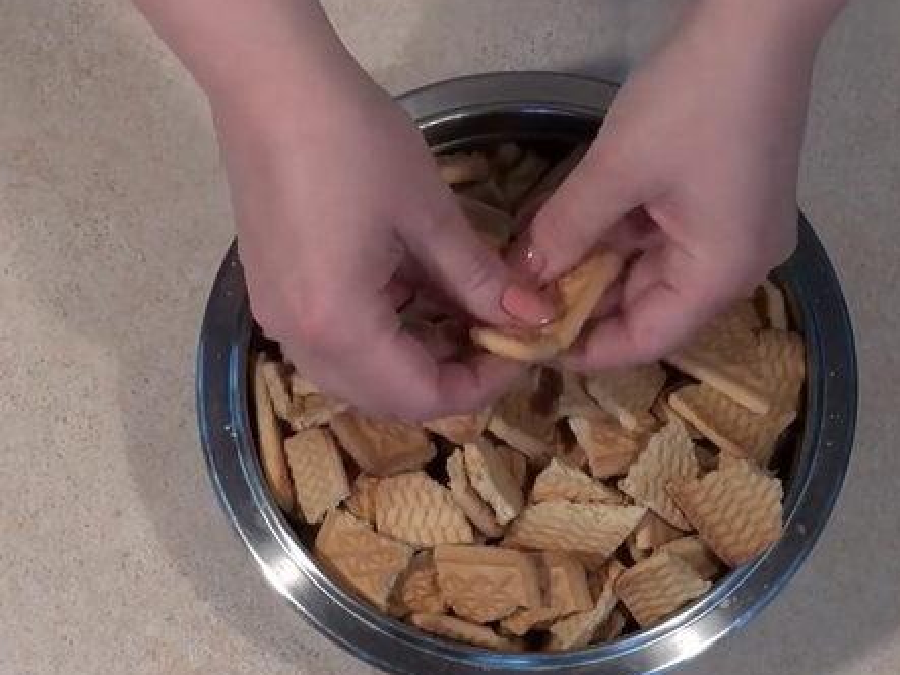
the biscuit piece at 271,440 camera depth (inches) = 39.3
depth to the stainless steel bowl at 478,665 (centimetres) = 98.9
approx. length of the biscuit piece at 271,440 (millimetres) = 67
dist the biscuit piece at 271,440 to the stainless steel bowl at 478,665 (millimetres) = 130
